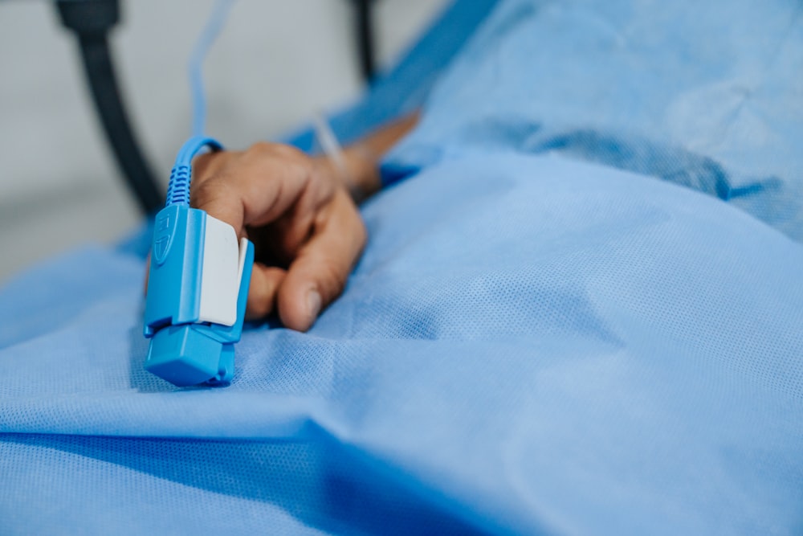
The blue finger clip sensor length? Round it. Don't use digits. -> Three inches.
